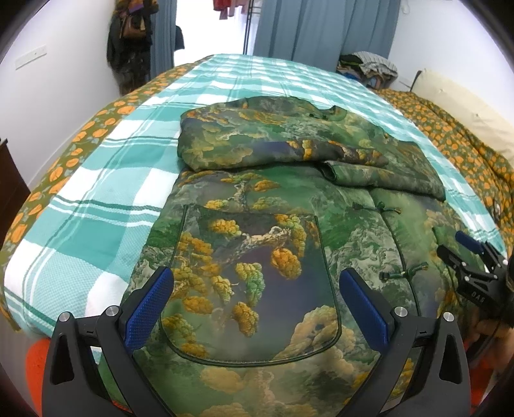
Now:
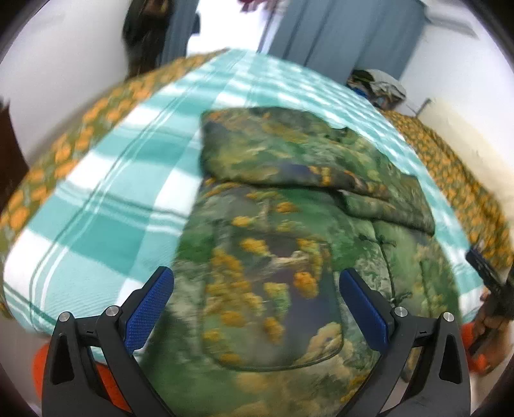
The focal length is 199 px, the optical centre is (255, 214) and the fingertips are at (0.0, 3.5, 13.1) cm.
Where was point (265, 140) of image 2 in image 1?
[240, 126]
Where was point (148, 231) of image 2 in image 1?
[128, 228]
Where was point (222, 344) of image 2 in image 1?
[183, 332]
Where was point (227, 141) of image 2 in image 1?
[201, 132]
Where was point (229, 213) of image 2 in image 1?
[200, 197]
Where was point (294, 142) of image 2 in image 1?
[274, 123]
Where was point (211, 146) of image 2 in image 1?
[185, 140]
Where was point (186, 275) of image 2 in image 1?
[150, 260]
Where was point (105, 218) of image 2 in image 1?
[90, 221]
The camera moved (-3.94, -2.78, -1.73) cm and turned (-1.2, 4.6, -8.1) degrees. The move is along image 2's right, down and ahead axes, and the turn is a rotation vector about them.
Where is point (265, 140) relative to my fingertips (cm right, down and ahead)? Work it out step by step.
In image 1: (240, 126)
Lens distortion: small
With the camera's turn undone = (240, 126) rotated by (1.2, -4.6, 8.1) degrees = (237, 118)
Disparity in x = 237 - 265 = -28 px
Pixels from centre = 237 - 255 = -18 px
Depth = (focal length * move right - pixels from centre * move ahead) / disparity = (199 * (-3.94) - (-18) * (-1.73)) / (-28) = (-784.06 - 31.14) / (-28) = -815.2 / (-28) = 29.1 cm
Right of the camera: about 1.5 cm
Down from the camera: about -11.3 cm
From the fingertips = (right, down, depth) - fingertips = (1.5, -11.3, 29.1) - (0.0, 3.5, 13.1) = (1.5, -14.8, 16.0) cm
Would closing now pinch that exact spot? no
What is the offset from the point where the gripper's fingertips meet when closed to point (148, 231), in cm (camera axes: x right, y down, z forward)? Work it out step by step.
In image 1: (128, 228)
Lens distortion: too large to triangulate
Estimated depth: about 18.8 cm
Right of the camera: about -11.2 cm
Down from the camera: about 1.8 cm
From the fingertips = (right, down, depth) - fingertips = (-11.2, 1.8, 18.8) - (0.0, 3.5, 13.1) = (-11.2, -1.7, 5.7) cm
Would closing now pinch that exact spot? no
